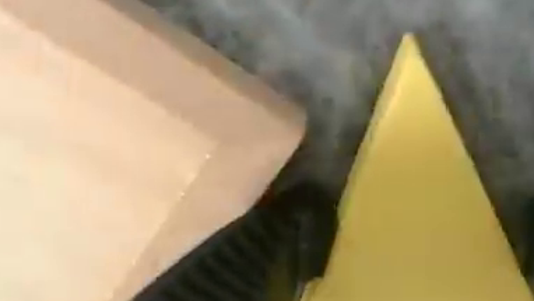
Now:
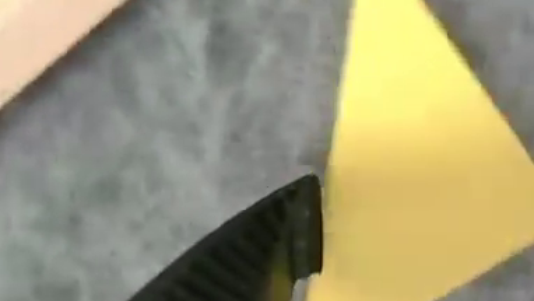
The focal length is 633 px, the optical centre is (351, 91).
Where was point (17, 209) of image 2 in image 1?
out of view
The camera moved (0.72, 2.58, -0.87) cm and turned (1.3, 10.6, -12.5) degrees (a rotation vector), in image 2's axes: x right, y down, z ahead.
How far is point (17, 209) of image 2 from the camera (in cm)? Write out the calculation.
Same point in image 1: out of view, so can't triangulate
Estimated depth ≈ 13.1 cm
